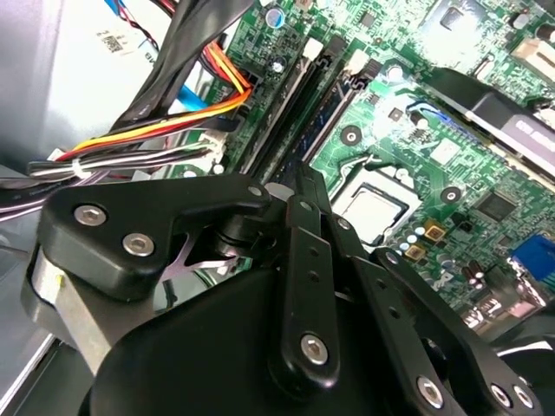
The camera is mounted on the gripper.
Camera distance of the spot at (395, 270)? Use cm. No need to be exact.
12 centimetres.

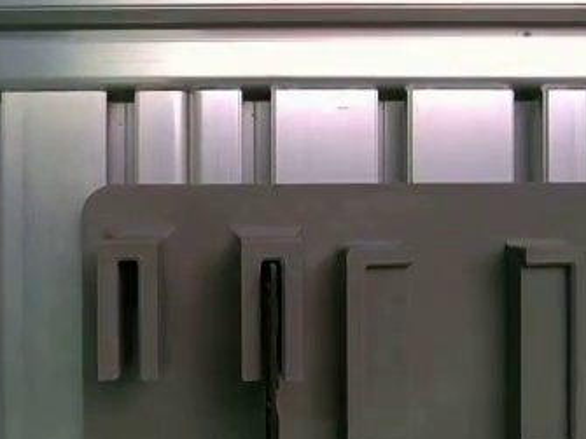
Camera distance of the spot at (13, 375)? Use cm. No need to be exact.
19 centimetres.

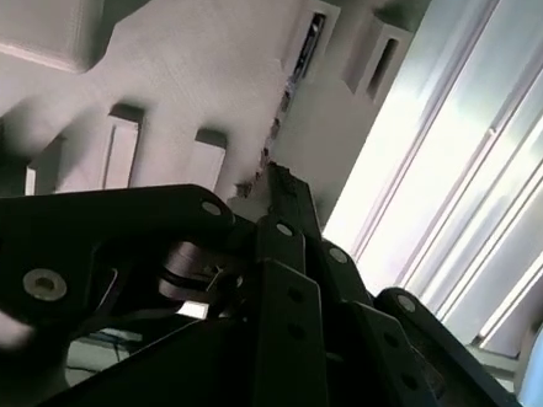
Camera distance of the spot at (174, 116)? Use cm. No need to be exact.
26 centimetres.

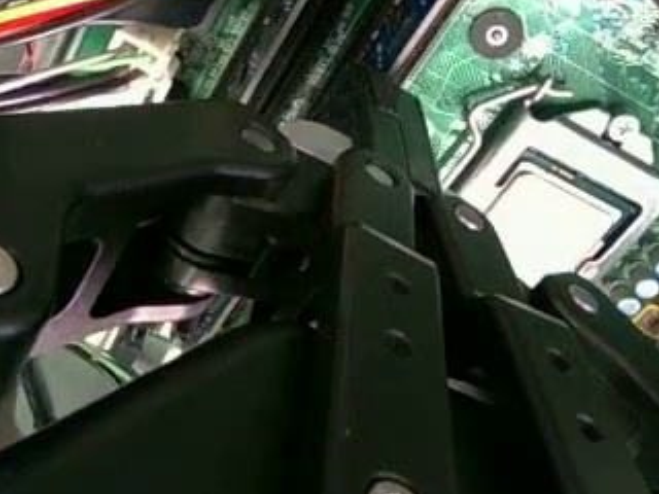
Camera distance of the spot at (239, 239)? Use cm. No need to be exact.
12 centimetres.

